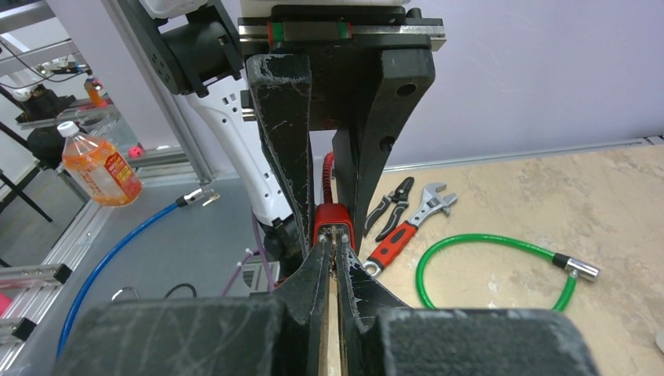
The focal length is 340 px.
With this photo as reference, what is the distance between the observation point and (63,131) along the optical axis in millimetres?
654

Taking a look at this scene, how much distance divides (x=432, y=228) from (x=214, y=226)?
0.428 metres

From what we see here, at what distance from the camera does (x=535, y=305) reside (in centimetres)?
48.5

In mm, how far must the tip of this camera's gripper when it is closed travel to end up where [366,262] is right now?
434

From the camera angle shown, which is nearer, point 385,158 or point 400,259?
point 385,158

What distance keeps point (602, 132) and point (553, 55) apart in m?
0.245

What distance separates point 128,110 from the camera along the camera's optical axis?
36.93 inches

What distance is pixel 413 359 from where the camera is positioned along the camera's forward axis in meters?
0.030

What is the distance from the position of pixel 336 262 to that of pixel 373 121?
6.3cm

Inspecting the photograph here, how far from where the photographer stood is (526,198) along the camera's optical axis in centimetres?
63.1

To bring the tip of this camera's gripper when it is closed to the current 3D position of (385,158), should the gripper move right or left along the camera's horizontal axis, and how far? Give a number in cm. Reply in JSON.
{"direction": "right", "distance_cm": 2.5}

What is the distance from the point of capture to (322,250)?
12.8 cm

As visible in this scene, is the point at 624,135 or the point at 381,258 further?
the point at 624,135

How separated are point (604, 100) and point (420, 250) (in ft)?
1.667

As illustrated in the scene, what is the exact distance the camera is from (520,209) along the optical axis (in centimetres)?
61.5

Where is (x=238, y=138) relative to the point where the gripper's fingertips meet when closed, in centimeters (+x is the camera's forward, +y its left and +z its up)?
(27.1, 12.1, 9.3)

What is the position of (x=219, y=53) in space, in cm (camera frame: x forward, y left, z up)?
(37.9, 13.3, 15.6)

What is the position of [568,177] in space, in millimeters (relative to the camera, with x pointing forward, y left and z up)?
(652, -446, 30)

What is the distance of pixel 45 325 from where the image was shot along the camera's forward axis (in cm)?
57.5

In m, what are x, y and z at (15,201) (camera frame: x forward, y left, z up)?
(2.329, 2.238, -0.062)

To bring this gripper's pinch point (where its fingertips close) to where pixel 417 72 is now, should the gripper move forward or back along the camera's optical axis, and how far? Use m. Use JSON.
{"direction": "back", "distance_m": 0.024}

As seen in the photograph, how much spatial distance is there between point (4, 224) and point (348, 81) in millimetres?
2959

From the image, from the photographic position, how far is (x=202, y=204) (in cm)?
74.1

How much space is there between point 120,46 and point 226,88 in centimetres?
59.8

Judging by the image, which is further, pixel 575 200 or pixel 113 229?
pixel 113 229

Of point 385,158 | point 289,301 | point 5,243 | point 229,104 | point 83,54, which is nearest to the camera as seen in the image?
point 289,301

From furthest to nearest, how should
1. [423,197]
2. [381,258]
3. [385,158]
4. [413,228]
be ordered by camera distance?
[423,197], [413,228], [381,258], [385,158]
